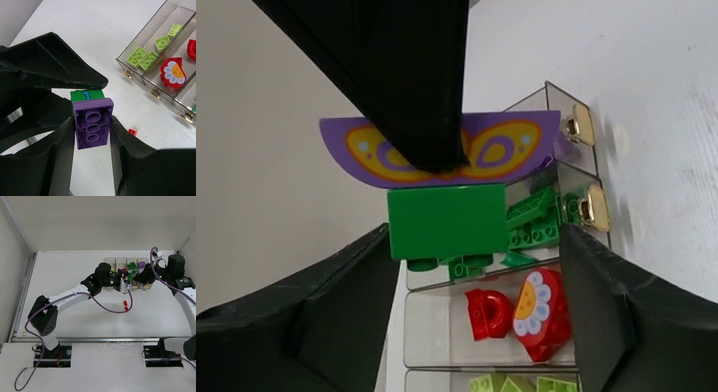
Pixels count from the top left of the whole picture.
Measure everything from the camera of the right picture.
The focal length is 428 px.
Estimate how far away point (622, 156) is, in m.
0.385
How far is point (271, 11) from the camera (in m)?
0.086
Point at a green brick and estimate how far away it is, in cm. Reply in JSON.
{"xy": [447, 225], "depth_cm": 11.3}
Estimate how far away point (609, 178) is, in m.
0.390
